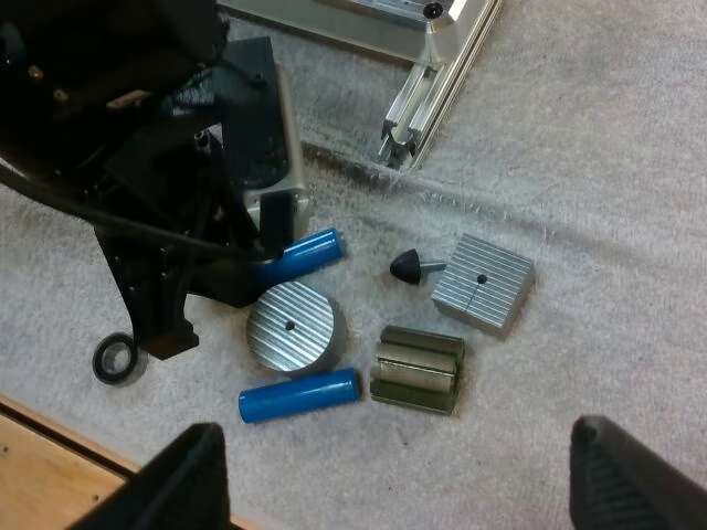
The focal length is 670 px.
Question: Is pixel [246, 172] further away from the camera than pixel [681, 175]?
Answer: No.

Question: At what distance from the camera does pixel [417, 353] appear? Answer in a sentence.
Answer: The z-distance from the camera to pixel [417, 353] is 33.1 centimeters.

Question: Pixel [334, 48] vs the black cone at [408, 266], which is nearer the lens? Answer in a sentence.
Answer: Comparing pixel [334, 48] and the black cone at [408, 266], the smaller distance from the camera belongs to the black cone at [408, 266].

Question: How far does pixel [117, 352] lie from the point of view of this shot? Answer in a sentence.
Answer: From where the picture was taken, pixel [117, 352] is about 39.9 centimeters away.

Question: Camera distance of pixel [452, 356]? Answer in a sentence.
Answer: From where the picture was taken, pixel [452, 356] is about 32.8 centimeters away.

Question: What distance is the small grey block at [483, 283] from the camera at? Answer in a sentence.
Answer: Along the camera's viewing axis, the small grey block at [483, 283] is 34.0 centimeters out.

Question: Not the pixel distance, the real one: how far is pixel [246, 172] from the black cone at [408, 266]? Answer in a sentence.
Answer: A string stretched from pixel [246, 172] to the black cone at [408, 266] would measure 13.2 centimeters.

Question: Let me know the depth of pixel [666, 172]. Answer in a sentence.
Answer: Measured from the camera, pixel [666, 172] is 36.6 centimeters away.

